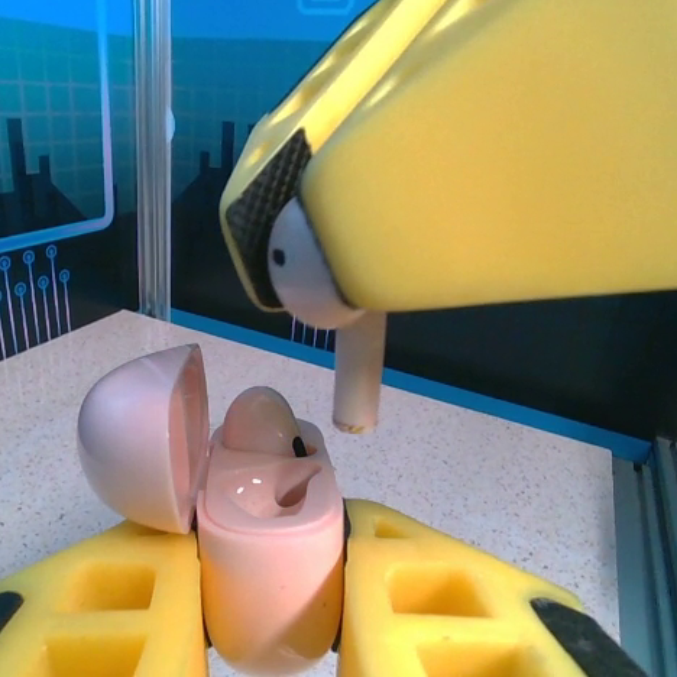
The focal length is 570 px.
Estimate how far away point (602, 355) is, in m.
0.65
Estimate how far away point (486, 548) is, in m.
0.47
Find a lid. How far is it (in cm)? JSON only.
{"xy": [142, 427], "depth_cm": 7.0}
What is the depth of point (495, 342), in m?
0.71
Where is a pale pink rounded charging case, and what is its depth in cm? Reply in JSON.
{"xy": [268, 504], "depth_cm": 7.6}
